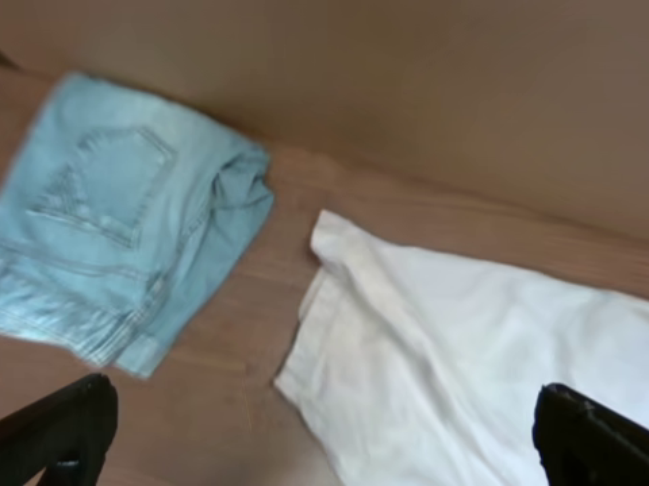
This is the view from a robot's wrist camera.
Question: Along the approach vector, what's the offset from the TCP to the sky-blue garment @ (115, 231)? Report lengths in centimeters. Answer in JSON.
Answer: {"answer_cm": 32}

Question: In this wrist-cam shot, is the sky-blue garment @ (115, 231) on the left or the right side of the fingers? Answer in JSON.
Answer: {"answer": "left"}

